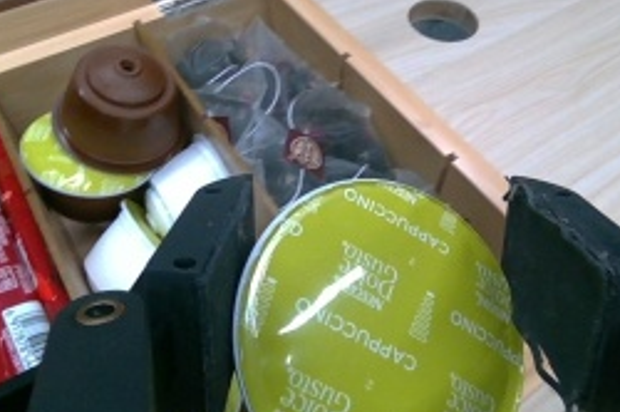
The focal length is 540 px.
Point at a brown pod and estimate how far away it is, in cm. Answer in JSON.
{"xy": [117, 110], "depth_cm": 20.1}
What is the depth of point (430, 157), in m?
0.218
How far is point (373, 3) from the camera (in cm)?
39.1
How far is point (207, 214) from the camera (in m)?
0.085
